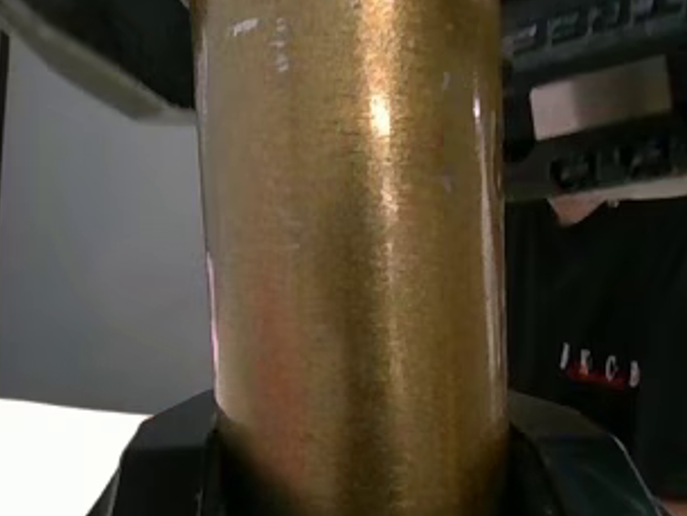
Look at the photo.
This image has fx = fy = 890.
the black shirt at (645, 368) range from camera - 0.763 metres
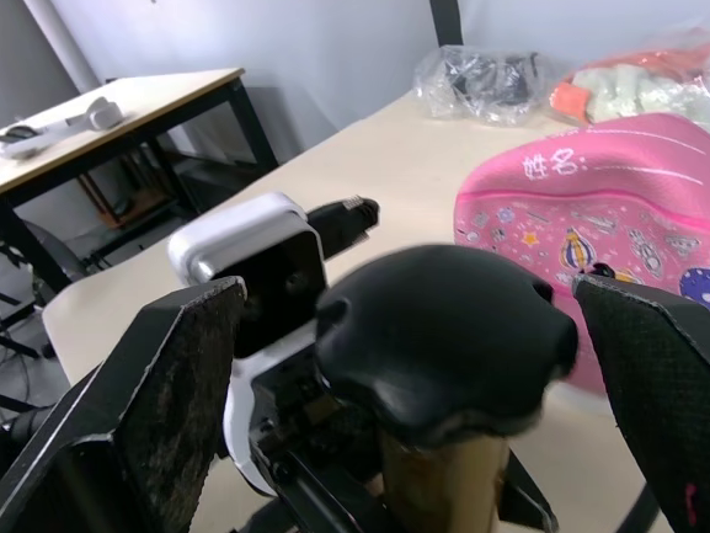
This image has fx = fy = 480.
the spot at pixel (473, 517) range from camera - 0.109 metres
